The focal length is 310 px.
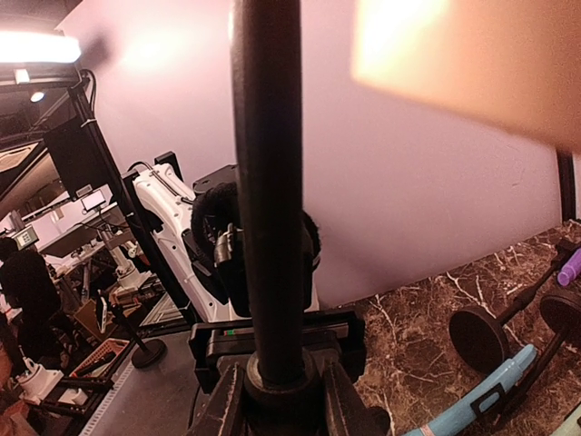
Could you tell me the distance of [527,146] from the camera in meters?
0.520

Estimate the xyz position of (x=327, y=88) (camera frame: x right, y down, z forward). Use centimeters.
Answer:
(8.5, -24.7, 55.2)

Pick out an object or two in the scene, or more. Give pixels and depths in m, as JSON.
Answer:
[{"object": "pole", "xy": [269, 182], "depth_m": 0.057}]

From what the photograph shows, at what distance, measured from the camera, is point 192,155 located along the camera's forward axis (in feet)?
2.099

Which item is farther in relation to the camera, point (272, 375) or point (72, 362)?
point (72, 362)

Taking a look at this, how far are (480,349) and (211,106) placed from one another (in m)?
0.633

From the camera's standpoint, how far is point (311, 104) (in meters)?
0.567

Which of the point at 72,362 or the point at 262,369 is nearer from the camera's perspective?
the point at 262,369

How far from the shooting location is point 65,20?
1.816 feet

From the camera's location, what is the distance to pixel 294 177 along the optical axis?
0.058 m

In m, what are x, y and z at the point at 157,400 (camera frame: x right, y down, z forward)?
(-0.277, 0.403, 0.574)

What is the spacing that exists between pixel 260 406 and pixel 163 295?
1146 mm

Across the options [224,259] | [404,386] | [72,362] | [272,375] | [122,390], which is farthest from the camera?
[72,362]

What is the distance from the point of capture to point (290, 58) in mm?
49

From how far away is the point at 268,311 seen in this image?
0.222 feet

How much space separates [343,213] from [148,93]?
0.497 meters

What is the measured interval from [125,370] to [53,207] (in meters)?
3.704

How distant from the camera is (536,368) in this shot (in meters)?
0.270
